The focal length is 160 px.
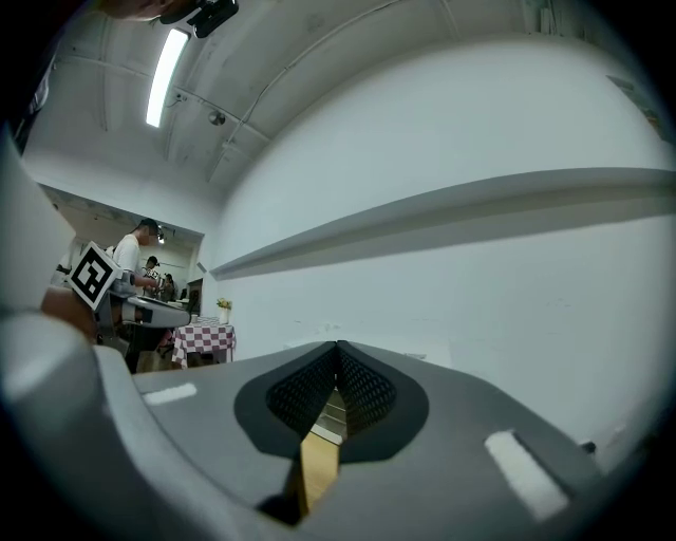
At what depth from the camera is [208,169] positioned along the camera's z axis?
227.7 centimetres

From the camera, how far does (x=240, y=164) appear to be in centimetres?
212.6

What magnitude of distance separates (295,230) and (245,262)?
3.422ft

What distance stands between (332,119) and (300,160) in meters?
0.39

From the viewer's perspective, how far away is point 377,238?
2.446 ft

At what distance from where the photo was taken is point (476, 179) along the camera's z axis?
0.38 m

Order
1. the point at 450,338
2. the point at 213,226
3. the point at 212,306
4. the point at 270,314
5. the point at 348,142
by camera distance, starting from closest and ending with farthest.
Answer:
the point at 450,338
the point at 348,142
the point at 270,314
the point at 212,306
the point at 213,226

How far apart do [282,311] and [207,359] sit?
2.36 metres

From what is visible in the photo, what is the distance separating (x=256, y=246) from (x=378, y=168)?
1044 millimetres

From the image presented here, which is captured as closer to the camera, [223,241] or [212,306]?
[223,241]

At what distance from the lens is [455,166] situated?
0.43m

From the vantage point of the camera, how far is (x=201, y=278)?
9.331 ft

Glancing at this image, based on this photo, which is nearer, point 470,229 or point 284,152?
point 470,229

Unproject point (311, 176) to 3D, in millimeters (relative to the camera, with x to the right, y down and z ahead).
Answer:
(-168, -547, 910)

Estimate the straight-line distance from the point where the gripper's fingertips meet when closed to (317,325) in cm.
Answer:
82.5

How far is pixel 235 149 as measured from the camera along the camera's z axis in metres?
1.73

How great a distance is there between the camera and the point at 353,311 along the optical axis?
0.76 meters

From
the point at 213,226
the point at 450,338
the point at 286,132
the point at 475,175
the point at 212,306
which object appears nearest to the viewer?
the point at 475,175

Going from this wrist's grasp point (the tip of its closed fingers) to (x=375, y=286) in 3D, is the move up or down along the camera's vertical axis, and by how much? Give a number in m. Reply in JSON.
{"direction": "down", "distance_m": 0.046}

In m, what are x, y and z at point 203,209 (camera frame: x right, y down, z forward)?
(-2.579, -1.061, 2.432)

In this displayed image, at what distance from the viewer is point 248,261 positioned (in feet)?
5.11

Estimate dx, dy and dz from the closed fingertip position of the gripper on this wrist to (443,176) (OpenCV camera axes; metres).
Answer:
(0.371, -0.359, 0.348)

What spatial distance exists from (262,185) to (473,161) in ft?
5.40

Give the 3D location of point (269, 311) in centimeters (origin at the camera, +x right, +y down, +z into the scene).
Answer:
(-54.3, 36.7, 118.9)

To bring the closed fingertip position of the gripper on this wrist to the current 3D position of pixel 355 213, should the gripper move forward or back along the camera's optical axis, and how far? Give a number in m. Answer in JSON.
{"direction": "forward", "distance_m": 0.552}

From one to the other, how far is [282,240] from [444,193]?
2.906 feet

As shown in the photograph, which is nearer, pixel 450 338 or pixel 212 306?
pixel 450 338
